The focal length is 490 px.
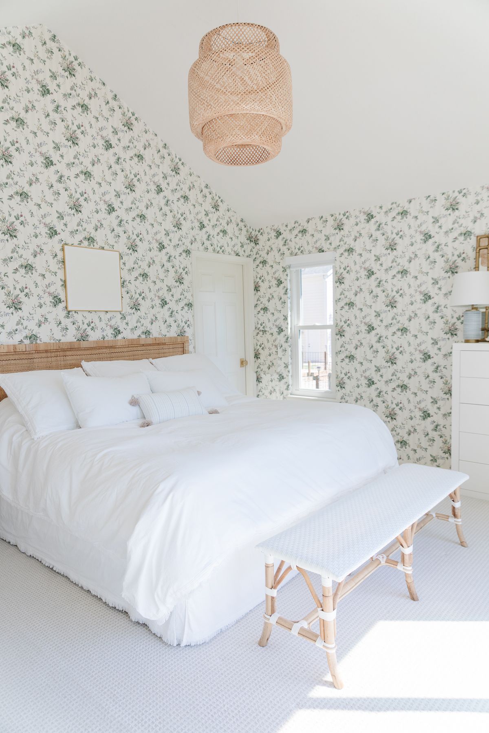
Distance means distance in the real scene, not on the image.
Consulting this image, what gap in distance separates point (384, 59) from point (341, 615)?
9.97ft

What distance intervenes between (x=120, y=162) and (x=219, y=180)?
39.0 inches

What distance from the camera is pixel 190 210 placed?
4531mm

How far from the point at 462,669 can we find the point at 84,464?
1.75m

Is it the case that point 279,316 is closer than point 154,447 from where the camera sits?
No

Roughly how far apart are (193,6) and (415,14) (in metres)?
1.30

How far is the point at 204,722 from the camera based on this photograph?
5.08 feet

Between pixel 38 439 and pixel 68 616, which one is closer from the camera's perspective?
pixel 68 616

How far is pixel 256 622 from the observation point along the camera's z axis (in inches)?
81.6

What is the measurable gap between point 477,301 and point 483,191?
0.89 metres

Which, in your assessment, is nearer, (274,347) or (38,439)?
(38,439)

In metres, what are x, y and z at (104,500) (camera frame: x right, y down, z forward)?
(-0.60, 0.57, 2.07)

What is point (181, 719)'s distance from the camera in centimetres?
156

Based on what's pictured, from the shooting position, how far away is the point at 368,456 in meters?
2.86

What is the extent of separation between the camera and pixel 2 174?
3.23m

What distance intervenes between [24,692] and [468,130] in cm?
385

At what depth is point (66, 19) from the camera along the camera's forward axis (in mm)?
3268

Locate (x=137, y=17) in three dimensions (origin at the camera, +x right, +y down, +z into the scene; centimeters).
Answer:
(-69, -224, 312)

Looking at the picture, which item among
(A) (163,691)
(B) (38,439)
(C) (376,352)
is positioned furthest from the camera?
(C) (376,352)

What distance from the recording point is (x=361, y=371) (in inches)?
175

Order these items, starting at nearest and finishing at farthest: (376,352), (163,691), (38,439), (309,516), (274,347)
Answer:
(163,691), (309,516), (38,439), (376,352), (274,347)

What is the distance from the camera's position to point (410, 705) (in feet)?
5.21

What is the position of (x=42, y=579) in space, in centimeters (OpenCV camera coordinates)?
(-102, 107, 245)
